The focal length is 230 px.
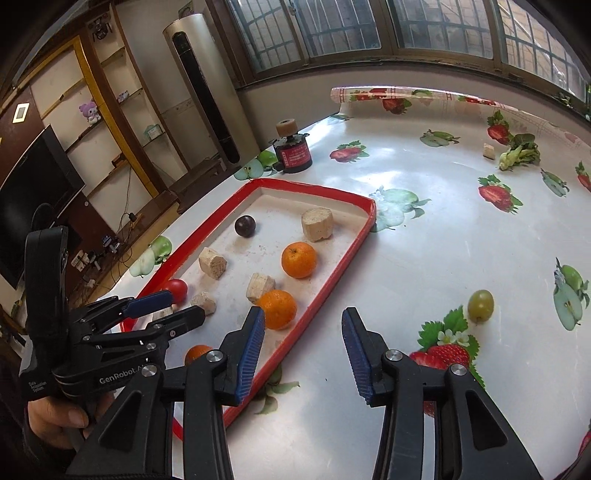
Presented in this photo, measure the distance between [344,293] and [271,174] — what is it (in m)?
0.286

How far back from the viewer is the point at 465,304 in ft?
0.533

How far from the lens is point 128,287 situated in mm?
294

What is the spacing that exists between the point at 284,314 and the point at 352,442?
4.70 inches

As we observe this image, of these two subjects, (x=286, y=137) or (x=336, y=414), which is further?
(x=286, y=137)

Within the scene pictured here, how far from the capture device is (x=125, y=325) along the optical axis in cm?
22.5

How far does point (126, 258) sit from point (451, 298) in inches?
73.76

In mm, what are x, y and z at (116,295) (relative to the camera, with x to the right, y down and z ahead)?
(-314, 70, 287)

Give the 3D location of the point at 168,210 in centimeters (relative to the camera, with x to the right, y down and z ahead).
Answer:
(-105.4, -34.8, 155.4)

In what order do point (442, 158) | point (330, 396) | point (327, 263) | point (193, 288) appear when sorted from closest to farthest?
point (330, 396)
point (327, 263)
point (193, 288)
point (442, 158)

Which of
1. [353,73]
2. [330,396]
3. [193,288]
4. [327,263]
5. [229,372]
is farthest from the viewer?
[353,73]

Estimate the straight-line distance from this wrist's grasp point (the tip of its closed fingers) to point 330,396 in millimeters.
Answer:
80

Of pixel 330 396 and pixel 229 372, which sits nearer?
pixel 229 372

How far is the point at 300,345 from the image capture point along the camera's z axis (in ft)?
0.611

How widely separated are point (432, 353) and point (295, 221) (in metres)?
0.217

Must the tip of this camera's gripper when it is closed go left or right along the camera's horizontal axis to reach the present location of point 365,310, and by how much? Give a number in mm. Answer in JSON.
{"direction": "right", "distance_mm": 55}

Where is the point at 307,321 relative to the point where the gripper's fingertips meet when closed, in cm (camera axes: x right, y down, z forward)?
(0.3, 1.8, 5.0)

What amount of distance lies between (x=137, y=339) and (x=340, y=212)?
250mm

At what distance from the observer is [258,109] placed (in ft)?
5.677

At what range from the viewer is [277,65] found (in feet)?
4.749

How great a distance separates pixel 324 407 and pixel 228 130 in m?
2.005

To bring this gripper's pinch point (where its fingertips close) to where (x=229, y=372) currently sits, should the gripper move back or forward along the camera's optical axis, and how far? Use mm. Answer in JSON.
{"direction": "back", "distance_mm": 56}

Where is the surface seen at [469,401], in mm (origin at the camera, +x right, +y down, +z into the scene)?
(58, 51, 50)

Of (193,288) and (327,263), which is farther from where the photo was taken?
(193,288)

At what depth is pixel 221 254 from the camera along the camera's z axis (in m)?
0.290

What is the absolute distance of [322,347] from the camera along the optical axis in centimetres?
18.0

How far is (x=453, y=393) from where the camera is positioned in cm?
5.3
